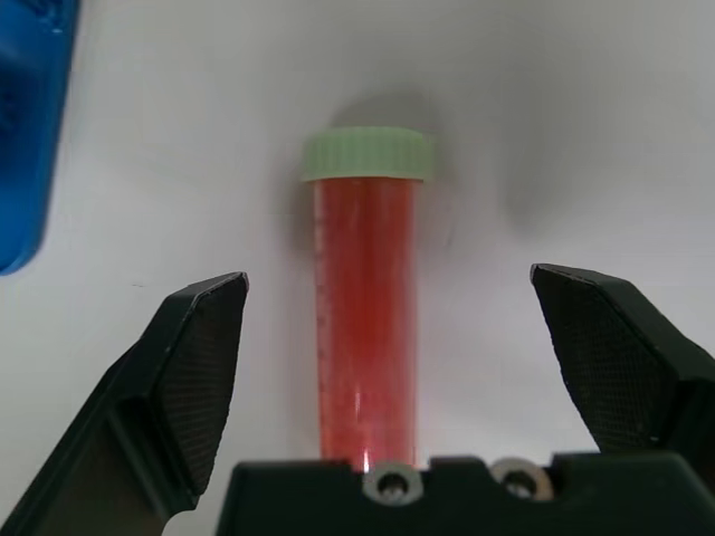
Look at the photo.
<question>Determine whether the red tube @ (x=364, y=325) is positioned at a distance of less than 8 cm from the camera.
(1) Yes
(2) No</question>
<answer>2</answer>
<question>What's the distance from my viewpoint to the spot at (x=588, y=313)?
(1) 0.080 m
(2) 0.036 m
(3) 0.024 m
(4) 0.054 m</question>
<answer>1</answer>
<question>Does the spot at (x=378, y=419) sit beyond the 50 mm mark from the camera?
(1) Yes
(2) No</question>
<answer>1</answer>
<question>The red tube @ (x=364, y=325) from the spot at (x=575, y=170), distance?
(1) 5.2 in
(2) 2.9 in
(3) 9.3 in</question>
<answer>2</answer>
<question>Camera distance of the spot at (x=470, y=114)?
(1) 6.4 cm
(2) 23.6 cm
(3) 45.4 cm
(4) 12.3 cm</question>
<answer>4</answer>
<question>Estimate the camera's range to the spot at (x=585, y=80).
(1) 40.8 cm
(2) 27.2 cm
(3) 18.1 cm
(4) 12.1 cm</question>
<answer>4</answer>
